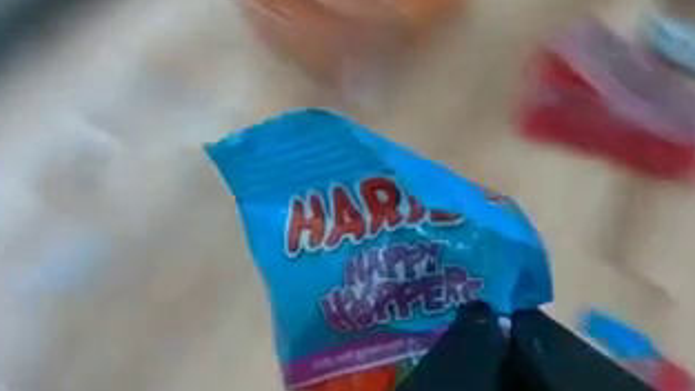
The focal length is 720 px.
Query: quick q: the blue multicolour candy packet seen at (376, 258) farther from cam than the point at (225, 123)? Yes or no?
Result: no
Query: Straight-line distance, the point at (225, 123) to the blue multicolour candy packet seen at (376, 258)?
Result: 0.285 meters
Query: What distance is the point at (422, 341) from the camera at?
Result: 0.109 meters
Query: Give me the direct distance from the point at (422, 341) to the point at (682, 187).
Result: 0.328 meters
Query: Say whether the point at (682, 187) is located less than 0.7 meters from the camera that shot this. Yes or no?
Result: yes
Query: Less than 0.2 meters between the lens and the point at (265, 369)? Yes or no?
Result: no
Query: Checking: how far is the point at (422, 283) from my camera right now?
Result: 0.111 meters
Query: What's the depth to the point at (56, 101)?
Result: 0.386 meters
